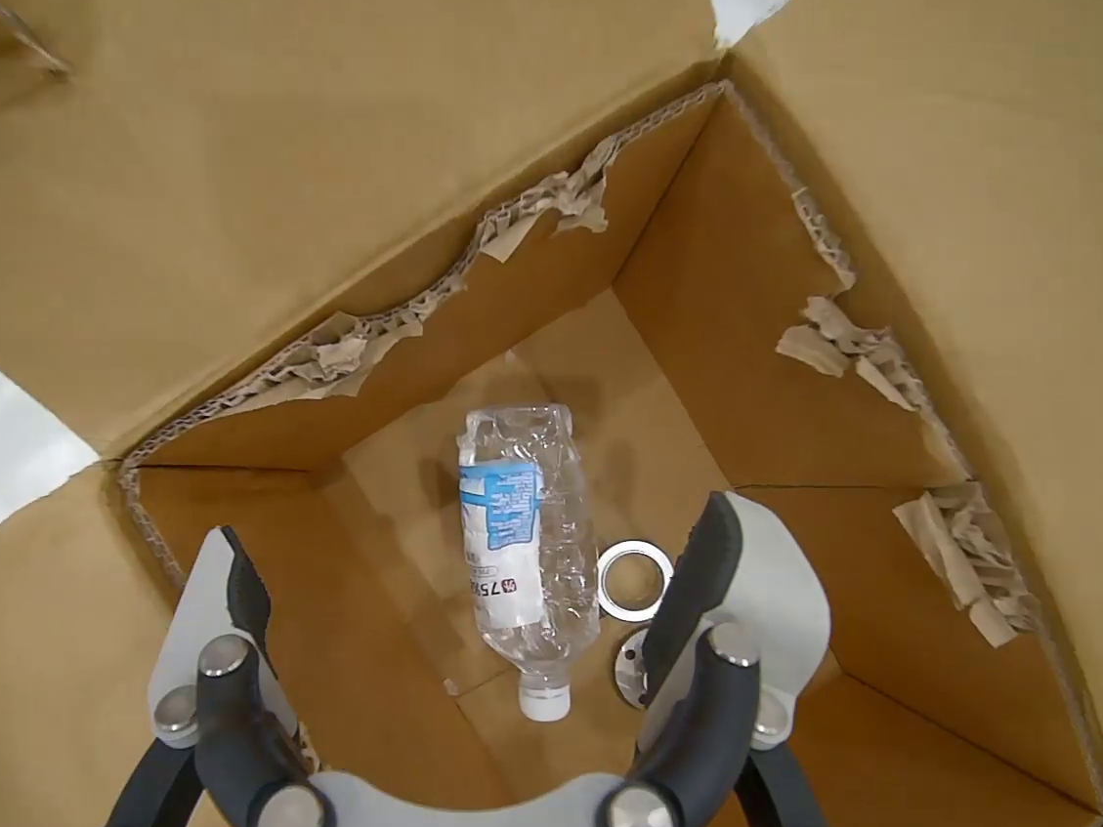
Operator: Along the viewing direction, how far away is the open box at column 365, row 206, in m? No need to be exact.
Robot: Around 0.13 m.
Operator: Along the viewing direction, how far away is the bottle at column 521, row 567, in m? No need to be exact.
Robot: Around 0.25 m.
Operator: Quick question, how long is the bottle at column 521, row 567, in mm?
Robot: Around 176 mm.
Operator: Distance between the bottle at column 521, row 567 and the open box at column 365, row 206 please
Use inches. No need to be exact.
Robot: Around 7 in.
